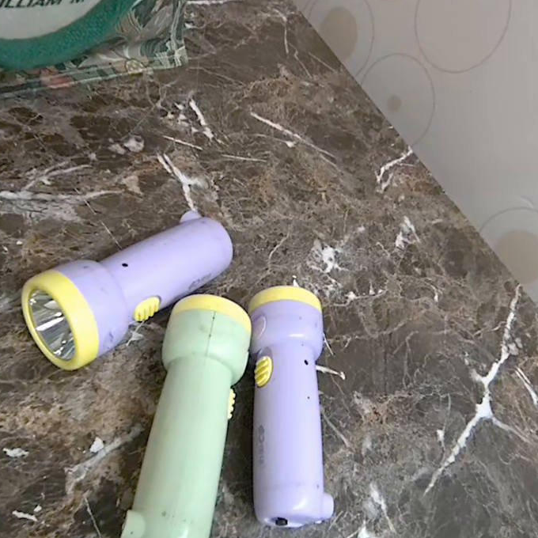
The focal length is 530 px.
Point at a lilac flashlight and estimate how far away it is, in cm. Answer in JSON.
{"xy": [285, 400], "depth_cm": 28.2}
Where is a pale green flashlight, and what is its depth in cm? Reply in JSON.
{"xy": [186, 433], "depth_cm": 24.7}
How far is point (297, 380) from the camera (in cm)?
28.9
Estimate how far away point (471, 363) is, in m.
0.427
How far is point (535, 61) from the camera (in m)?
0.525
